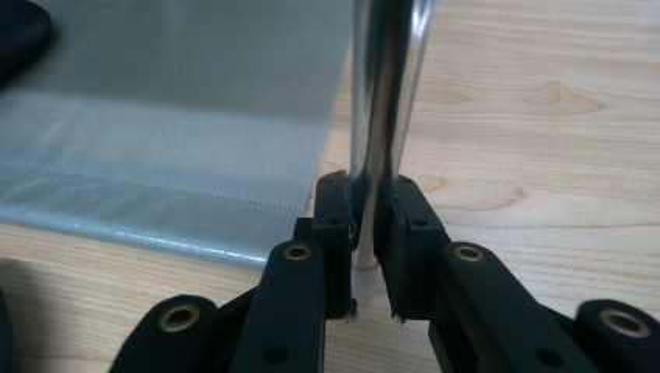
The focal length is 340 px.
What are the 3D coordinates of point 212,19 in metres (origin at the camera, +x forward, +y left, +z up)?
(0.236, 0.081, 0.118)

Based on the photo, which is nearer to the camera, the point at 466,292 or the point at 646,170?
the point at 466,292

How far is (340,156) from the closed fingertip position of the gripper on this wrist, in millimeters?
58

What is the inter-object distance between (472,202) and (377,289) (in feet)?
0.22

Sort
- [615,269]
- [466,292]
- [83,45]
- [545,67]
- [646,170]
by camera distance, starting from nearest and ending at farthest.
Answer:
[466,292] → [615,269] → [646,170] → [545,67] → [83,45]

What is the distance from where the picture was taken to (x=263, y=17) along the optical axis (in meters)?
0.23

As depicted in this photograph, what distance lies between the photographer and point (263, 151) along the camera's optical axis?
0.17 meters

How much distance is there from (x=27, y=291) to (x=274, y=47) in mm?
176

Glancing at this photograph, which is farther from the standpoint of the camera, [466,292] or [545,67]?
[545,67]

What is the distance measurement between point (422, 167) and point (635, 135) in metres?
0.11

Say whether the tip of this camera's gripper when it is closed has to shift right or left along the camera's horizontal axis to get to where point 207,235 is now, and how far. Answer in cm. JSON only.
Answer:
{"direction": "left", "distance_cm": 5.9}

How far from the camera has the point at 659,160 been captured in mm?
158

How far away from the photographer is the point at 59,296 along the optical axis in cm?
13.2

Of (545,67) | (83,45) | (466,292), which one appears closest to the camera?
(466,292)

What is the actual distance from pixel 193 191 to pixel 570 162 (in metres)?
0.18

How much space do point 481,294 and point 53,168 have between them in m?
0.20

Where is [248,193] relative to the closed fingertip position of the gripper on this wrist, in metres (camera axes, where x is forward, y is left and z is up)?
(0.041, 0.045, 0.005)

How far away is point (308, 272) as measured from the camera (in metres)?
0.07

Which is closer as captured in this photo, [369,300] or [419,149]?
[369,300]

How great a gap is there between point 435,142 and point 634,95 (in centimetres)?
11.7

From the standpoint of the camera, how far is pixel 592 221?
14.2 cm

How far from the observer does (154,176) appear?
16.1cm

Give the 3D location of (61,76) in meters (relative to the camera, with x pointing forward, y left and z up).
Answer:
(0.206, 0.165, 0.068)

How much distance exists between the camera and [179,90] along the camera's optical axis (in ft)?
0.64

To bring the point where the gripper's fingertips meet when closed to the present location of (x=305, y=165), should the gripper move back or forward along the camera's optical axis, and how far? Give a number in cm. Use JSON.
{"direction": "forward", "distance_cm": 4.9}

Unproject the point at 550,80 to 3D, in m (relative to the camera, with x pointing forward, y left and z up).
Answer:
(0.191, -0.126, 0.061)

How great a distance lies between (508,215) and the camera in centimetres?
14.4
